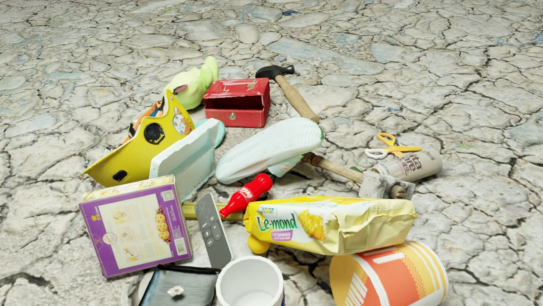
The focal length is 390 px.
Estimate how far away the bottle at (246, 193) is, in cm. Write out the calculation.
Edge pixels: (220, 216), (270, 176)
Actual size parallel to the image plane ~ 11.8 cm
Size in pixels = sqrt((270 - 220)**2 + (216 - 176)**2) = 64 px
Distance from the camera = focal length * actual size / size in pixels = 390 * 11.8 / 64 = 71.9 cm
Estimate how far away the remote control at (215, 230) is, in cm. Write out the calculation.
Edge pixels: (202, 197), (224, 266)
Actual size parallel to the image plane ~ 12.7 cm
Size in pixels = sqrt((224 - 202)**2 + (266 - 197)**2) = 72 px
Distance from the camera = focal length * actual size / size in pixels = 390 * 12.7 / 72 = 68.8 cm
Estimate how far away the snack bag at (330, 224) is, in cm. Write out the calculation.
Edge pixels: (243, 218), (416, 218)
Actual size parallel to the image plane ~ 26.5 cm
Size in pixels = 416 - 243 = 173 px
Distance from the camera = focal length * actual size / size in pixels = 390 * 26.5 / 173 = 59.7 cm
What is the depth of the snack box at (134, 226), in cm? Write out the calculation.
Edge pixels: (90, 236), (183, 214)
Actual size parallel to the image plane ~ 15.7 cm
Size in pixels = sqrt((183 - 90)**2 + (236 - 214)**2) = 96 px
Distance from the camera = focal length * actual size / size in pixels = 390 * 15.7 / 96 = 63.8 cm
